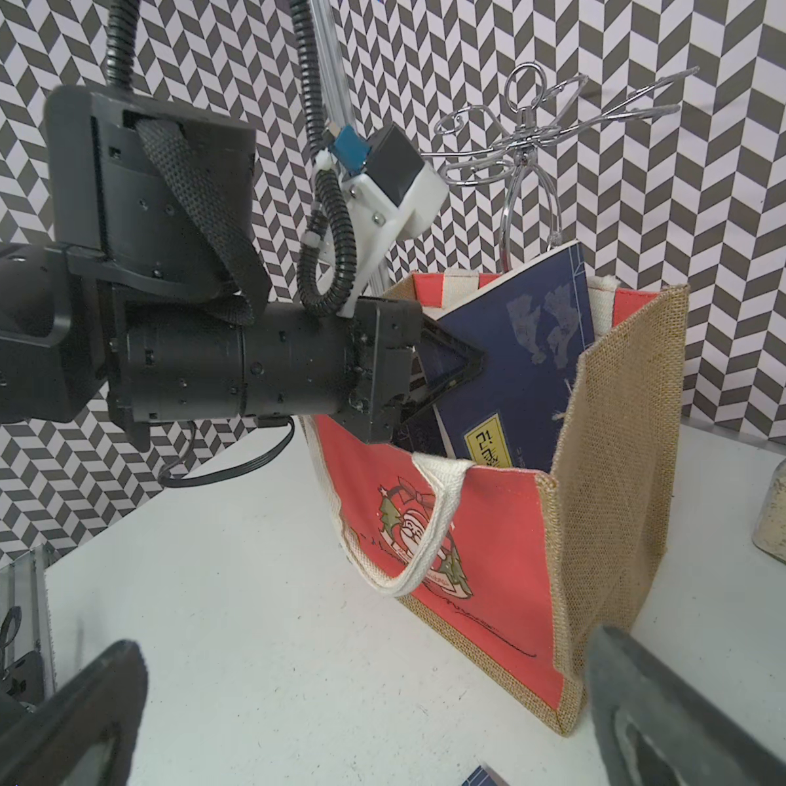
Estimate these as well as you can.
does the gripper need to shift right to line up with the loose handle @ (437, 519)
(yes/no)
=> Yes.
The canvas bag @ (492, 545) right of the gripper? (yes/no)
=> Yes.
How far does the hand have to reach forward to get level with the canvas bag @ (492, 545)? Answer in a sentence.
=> It's 12.9 cm.
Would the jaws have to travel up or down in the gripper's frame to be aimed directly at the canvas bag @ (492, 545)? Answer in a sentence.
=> Move the gripper down.
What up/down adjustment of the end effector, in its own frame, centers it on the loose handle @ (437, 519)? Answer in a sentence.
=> Go 6.0 cm down.
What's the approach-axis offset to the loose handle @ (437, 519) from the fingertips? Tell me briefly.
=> Something like 11.5 cm.
